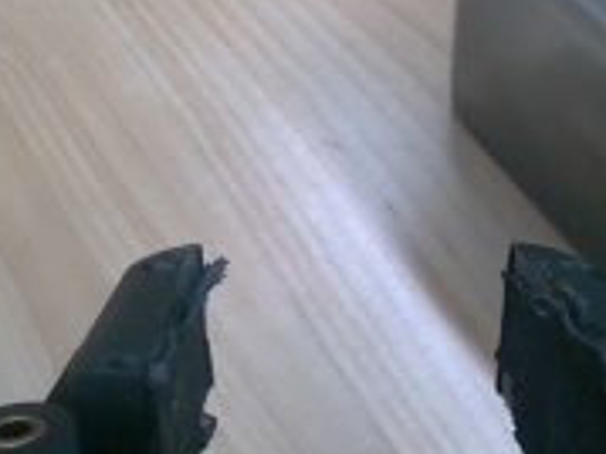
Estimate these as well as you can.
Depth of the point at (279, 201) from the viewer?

approx. 19.1 cm

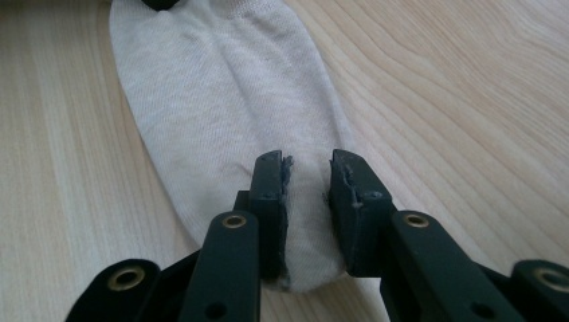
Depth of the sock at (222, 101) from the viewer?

approx. 13.0 cm

